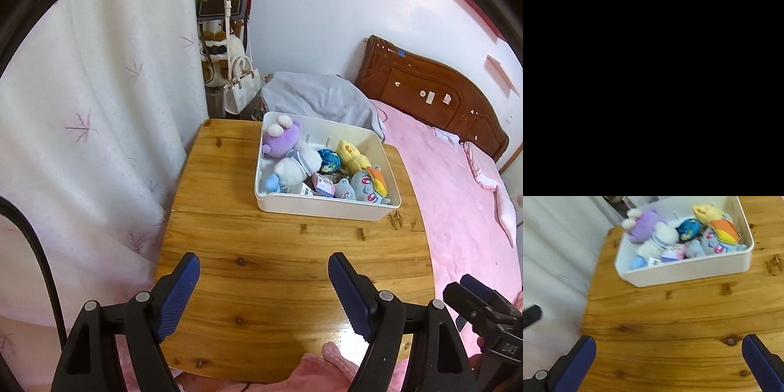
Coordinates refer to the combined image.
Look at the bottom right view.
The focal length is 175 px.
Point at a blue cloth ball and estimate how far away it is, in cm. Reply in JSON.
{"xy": [689, 228], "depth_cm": 42.6}
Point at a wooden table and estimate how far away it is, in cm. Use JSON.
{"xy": [709, 312], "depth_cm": 34.7}
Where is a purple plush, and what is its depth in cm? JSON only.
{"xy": [643, 226], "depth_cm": 44.7}
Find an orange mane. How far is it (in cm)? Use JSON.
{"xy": [725, 229], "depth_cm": 32.0}
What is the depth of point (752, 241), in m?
0.289
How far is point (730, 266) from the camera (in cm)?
33.7
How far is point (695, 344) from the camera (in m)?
0.326
